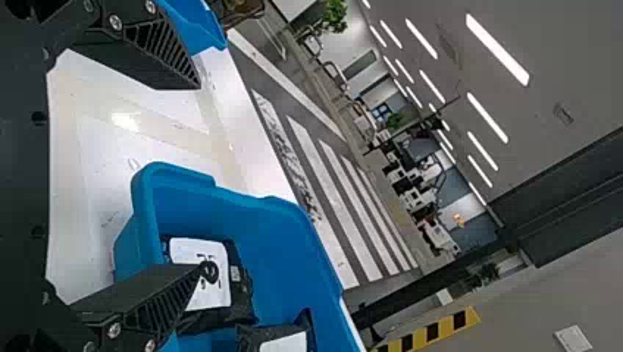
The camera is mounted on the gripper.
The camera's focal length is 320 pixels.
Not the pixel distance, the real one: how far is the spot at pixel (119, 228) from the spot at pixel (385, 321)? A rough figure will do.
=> It's about 309cm.
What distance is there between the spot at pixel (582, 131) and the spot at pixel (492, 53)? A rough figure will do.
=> I'd say 159cm.
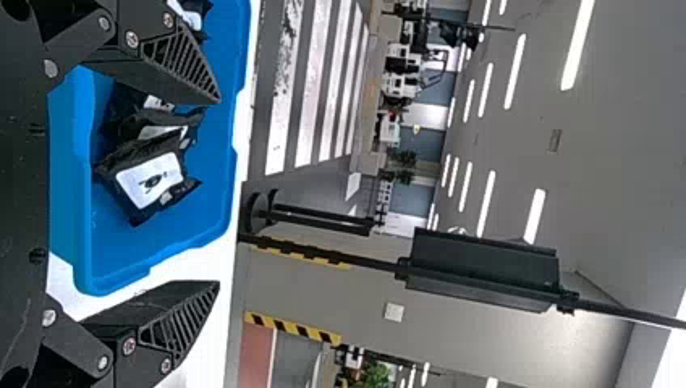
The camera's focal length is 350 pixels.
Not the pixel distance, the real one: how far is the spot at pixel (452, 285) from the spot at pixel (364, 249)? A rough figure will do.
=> It's about 105cm.
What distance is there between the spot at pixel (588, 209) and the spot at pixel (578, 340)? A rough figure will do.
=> I'd say 128cm.
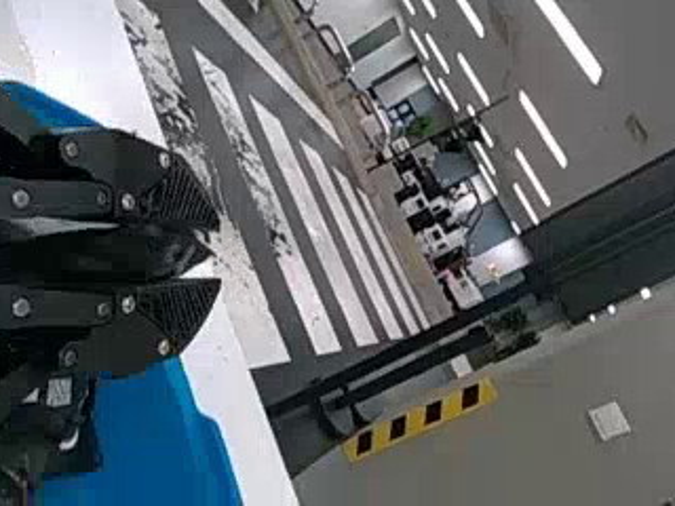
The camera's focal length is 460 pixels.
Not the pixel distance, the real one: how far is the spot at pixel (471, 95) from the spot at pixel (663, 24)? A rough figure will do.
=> It's about 452cm.
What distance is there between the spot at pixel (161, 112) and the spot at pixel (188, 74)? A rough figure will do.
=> I'd say 68cm.
